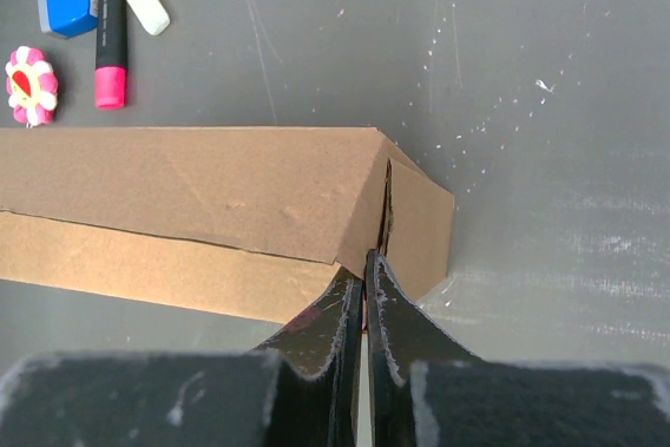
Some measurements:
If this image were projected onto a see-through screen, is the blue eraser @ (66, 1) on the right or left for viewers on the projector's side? left
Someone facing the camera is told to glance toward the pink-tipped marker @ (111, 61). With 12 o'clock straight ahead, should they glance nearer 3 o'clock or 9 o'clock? 3 o'clock
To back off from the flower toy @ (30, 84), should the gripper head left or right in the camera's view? right
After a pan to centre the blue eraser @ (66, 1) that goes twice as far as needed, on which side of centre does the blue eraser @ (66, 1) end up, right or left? right
